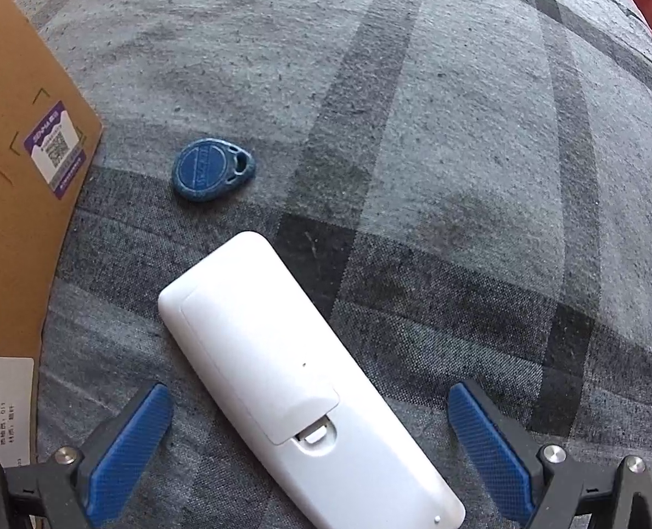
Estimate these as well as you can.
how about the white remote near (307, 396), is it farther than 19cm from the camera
no

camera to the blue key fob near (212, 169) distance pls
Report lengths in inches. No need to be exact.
roughly 5in

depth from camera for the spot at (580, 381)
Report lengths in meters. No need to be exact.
roughly 0.11m

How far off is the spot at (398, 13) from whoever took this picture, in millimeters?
roughly 154mm

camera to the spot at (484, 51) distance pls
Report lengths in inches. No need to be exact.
roughly 6in

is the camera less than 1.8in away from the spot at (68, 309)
no

